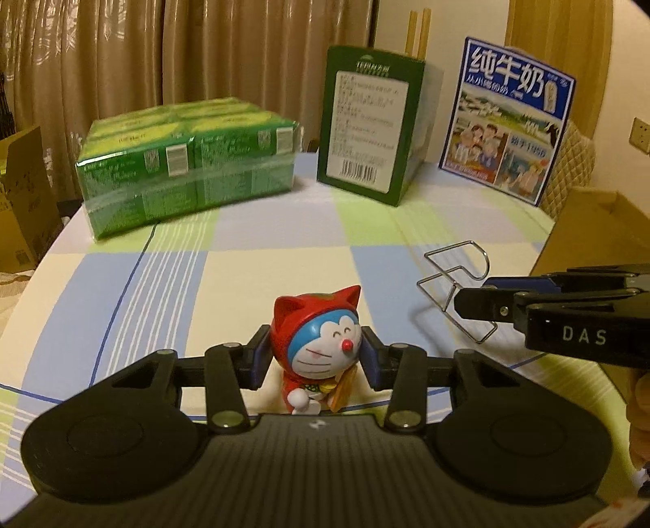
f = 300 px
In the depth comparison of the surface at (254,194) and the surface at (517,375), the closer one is the surface at (517,375).
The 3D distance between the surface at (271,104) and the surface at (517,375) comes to 1.326 m.
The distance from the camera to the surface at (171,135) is 0.286 m.
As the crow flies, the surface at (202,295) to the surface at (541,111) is 0.608 m.
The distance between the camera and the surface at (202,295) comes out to 0.246 m.
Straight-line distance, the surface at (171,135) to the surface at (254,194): 0.130 m.
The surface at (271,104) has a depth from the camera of 1.173 m.
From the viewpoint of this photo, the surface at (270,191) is 0.384 m away.
